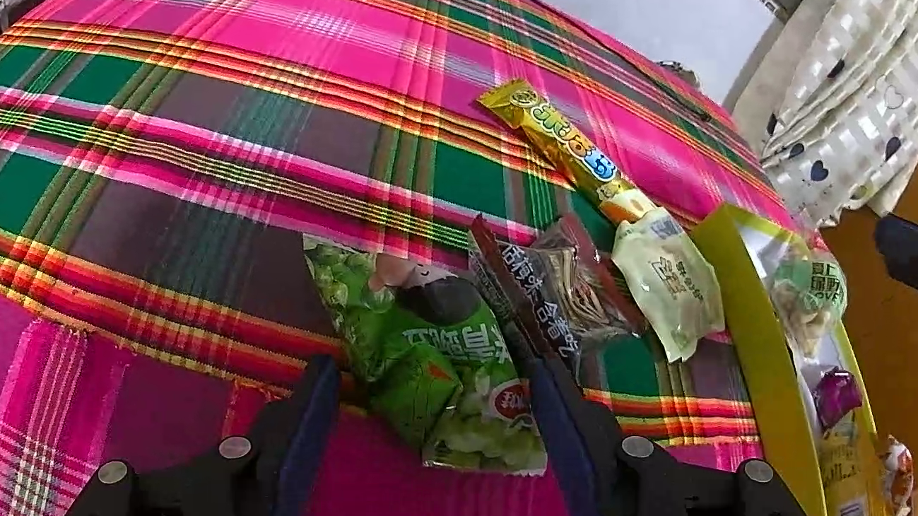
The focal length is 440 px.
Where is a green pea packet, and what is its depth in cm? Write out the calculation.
Pixel: (416, 327)
Opposite edges: (361, 381), (497, 323)
Span in pixels = √((497 - 361)² + (381 - 323)²) = 148 px
Real span ≈ 4.0 cm
Depth = focal length × real span / span in pixels = 440 × 4.0 / 148 = 11.9 cm
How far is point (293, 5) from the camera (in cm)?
24.8
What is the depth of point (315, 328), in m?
0.134
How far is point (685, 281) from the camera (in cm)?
18.4
